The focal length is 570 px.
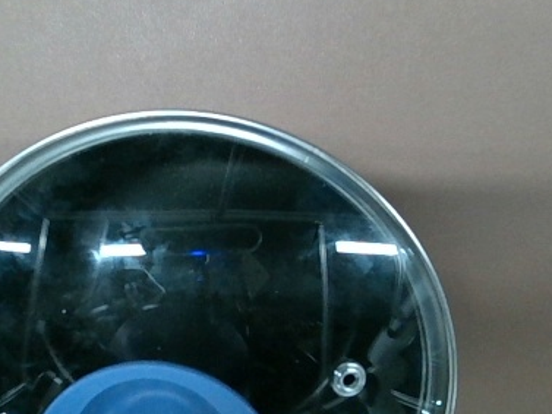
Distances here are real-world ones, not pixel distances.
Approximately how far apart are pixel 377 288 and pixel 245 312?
0.041 m

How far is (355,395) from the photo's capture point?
0.178 m

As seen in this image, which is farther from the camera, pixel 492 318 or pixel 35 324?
pixel 492 318

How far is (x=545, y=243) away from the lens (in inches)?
10.49

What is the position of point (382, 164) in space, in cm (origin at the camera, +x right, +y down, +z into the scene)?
(4.6, -1.8, 25.3)

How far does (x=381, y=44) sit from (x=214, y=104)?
0.240 feet

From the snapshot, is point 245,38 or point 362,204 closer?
point 362,204

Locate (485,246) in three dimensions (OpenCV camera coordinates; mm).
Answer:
(93, 18, 265)

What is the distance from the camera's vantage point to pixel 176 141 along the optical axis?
0.550 ft

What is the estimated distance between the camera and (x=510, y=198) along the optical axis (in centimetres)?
26.1

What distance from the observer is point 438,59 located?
0.803 ft

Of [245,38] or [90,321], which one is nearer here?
[90,321]

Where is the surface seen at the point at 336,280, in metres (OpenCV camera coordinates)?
(0.018, 0.023, 0.177)

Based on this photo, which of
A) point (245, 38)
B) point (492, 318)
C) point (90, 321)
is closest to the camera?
point (90, 321)

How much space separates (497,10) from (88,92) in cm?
17.2

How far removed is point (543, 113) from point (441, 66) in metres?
0.049

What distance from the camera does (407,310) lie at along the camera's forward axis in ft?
0.584

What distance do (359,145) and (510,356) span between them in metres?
0.125

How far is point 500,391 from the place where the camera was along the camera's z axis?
0.282 m

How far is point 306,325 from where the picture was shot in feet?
0.575

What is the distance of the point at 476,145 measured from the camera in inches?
10.00

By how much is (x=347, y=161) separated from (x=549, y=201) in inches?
3.57

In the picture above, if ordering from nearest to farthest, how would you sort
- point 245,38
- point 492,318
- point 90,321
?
point 90,321 → point 245,38 → point 492,318
